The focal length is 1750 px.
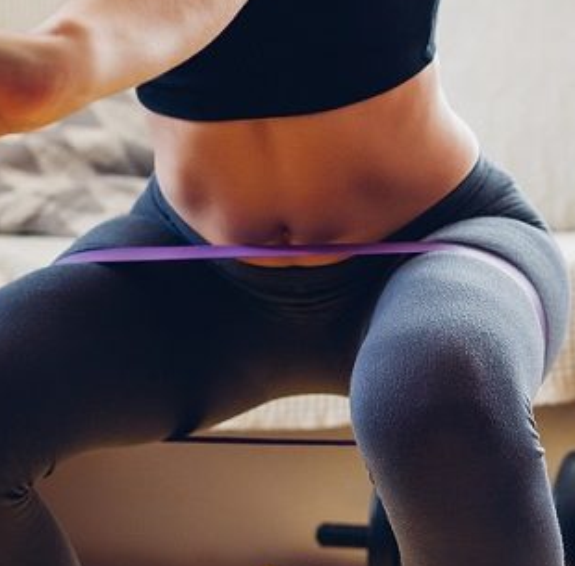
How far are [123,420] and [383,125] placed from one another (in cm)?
32

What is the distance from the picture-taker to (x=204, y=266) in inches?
58.8

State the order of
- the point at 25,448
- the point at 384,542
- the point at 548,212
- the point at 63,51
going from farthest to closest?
the point at 548,212, the point at 384,542, the point at 25,448, the point at 63,51

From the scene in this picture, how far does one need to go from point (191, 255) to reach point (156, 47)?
40cm

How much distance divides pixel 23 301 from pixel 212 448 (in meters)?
0.98

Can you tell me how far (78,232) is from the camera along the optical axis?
2.55 metres

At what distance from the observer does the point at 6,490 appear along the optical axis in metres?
1.37

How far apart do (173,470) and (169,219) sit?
898 millimetres

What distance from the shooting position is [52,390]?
1.36 meters

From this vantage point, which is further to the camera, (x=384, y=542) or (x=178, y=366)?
(x=384, y=542)

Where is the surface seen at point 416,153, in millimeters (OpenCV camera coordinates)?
(106, -107, 1470)

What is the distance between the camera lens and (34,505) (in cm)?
142

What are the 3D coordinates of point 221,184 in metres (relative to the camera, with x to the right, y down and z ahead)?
(-0.06, -0.08, 1.49)

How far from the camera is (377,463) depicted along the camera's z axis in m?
1.25

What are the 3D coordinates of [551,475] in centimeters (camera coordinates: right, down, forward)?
(34, 25, 227)

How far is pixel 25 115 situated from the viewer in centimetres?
85

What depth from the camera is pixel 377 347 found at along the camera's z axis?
128cm

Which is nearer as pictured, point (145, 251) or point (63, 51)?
point (63, 51)

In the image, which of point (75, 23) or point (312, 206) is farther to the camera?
point (312, 206)

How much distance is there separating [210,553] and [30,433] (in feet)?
3.56

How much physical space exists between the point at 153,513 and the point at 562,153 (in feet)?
2.64

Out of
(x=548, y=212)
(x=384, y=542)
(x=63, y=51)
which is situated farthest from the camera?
(x=548, y=212)

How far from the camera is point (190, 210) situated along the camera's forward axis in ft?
5.02
